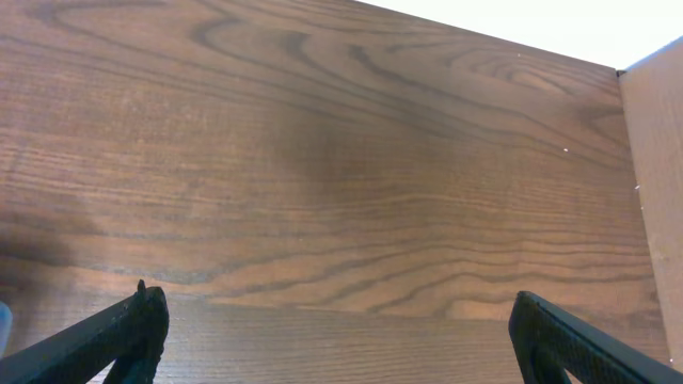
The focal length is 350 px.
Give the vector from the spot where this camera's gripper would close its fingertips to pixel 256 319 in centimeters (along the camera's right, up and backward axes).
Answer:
(-7.0, -7.6, -20.2)

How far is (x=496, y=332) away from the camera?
0.348 metres

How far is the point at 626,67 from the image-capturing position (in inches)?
19.42

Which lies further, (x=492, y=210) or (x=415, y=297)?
(x=492, y=210)

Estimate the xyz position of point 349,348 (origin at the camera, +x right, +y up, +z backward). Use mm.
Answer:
(10, -141, -309)

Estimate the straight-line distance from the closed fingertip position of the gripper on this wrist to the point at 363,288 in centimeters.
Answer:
23.9

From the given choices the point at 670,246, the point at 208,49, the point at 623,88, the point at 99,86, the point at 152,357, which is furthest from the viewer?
the point at 623,88

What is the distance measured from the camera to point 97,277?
10.89 inches

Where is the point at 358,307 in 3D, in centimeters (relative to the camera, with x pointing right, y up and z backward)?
(1.8, -10.8, -32.0)

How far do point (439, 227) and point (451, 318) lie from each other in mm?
90

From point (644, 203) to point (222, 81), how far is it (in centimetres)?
53.5

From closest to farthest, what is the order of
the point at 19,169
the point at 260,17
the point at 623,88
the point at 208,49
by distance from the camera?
the point at 19,169 → the point at 208,49 → the point at 260,17 → the point at 623,88

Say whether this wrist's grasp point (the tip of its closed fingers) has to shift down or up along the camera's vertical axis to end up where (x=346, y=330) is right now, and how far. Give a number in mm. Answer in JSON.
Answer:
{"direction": "down", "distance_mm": 91}

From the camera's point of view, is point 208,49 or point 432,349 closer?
point 432,349

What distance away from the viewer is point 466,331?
1.116ft

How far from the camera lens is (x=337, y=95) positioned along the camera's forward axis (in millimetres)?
373

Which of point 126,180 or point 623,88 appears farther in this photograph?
point 623,88

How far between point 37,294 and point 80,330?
0.894 feet

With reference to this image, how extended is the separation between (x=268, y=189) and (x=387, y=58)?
0.690 ft

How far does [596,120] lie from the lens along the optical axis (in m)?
0.463

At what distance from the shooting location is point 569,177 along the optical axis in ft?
1.393

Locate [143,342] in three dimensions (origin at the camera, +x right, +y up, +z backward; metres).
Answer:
(-0.048, -0.037, -0.084)

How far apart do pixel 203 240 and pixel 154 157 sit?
0.089 meters

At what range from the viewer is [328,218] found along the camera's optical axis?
0.335 m

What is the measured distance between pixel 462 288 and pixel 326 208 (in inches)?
6.35

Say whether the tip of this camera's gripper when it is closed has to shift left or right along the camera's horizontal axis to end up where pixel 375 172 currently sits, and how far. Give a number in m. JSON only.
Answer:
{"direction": "right", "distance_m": 0.038}

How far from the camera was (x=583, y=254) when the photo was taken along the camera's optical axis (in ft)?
1.312
